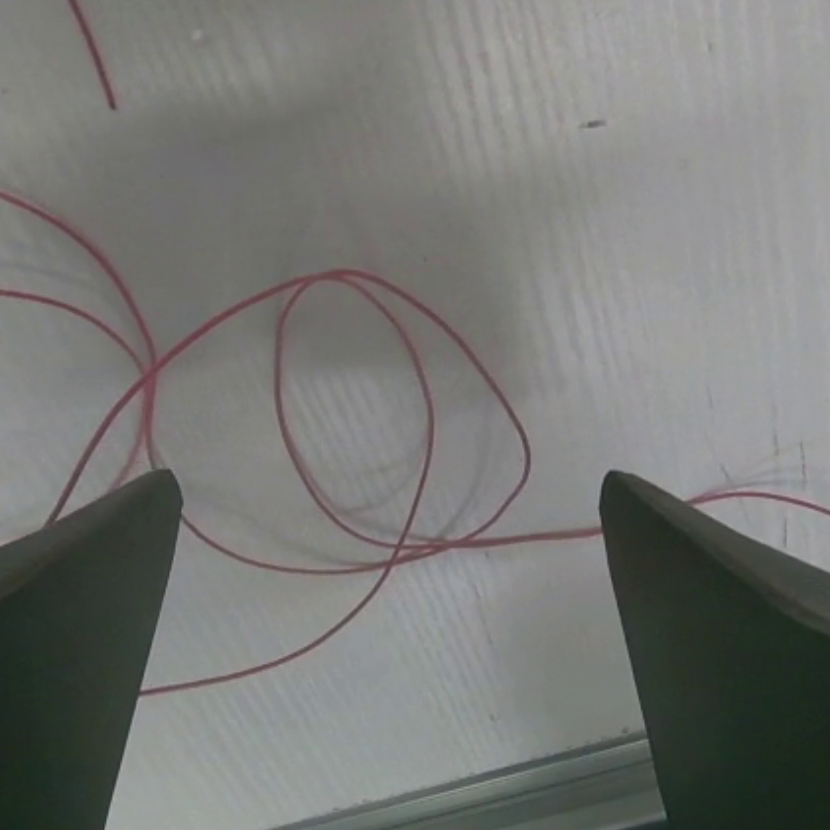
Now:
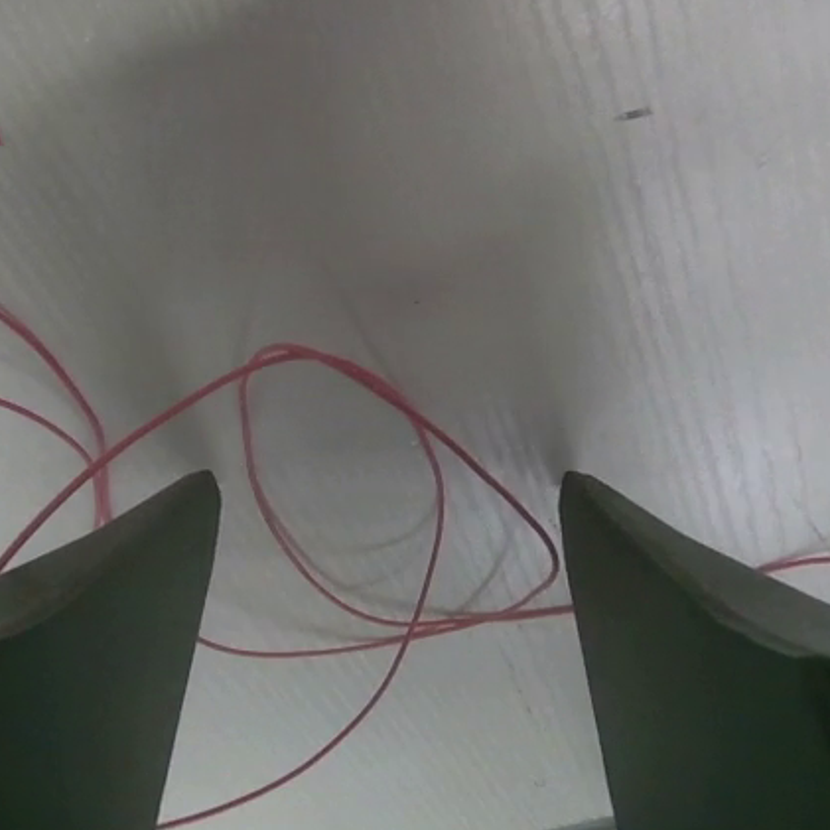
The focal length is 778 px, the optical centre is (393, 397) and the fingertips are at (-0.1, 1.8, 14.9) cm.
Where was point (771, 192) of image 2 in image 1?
[688, 188]
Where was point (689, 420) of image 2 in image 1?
[627, 370]
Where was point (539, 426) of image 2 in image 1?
[513, 368]
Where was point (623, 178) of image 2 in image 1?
[584, 170]
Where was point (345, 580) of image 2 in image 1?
[345, 504]
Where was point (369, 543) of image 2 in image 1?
[370, 468]
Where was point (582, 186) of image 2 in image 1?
[554, 174]
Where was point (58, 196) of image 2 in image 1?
[154, 150]
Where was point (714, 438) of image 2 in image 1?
[647, 387]
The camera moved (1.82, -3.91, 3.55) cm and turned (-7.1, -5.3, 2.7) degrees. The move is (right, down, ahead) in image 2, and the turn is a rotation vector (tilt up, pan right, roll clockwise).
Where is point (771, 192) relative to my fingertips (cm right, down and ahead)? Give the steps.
Match in image 1: (688, 188)
Lens distortion: small
Without the rotation = (688, 188) rotated by (7.1, 5.3, -2.7) degrees = (776, 52)
Shift in y = 52 - 192 = -140 px
Pixels from centre = 52 - 397 = -345 px
Depth = (focal length * move down - pixels from centre * move ahead) / shift = (778 * (-3.91) - (-345) * 3.55) / (-140) = (-3041.98 - (-1224.75)) / (-140) = -1817.23 / (-140) = 13.0 cm
Right of the camera = (x - centre x) * depth / focal length = (771 - 393) * 13.0 / 778 = 6.3 cm
Down from the camera = (y - centre y) * depth / focal length = (192 - 397) * 13.0 / 778 = -3.4 cm
From the fingertips = (right, down, depth) - fingertips = (6.3, -3.4, 13.0) - (-0.1, 1.8, 14.9) = (6.4, -5.2, -1.9) cm
Between the fingers? no
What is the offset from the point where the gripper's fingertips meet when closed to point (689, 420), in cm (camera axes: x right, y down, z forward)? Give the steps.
Match in image 1: (627, 370)
Lens distortion: small
Without the rotation = (627, 370) rotated by (7.1, 5.3, -2.7) degrees = (708, 257)
Shift in y = 257 - 420 = -163 px
Pixels from centre = 257 - 397 = -140 px
Depth = (focal length * move down - pixels from centre * move ahead) / shift = (778 * (-3.91) - (-140) * 3.55) / (-163) = (-3041.98 - (-497)) / (-163) = -2544.98 / (-163) = 15.6 cm
Right of the camera = (x - centre x) * depth / focal length = (689 - 393) * 15.6 / 778 = 5.9 cm
Down from the camera = (y - centre y) * depth / focal length = (420 - 397) * 15.6 / 778 = 0.5 cm
From the fingertips = (right, down, depth) - fingertips = (5.9, 0.5, 15.6) - (-0.1, 1.8, 14.9) = (6.0, -1.3, 0.7) cm
Between the fingers? no
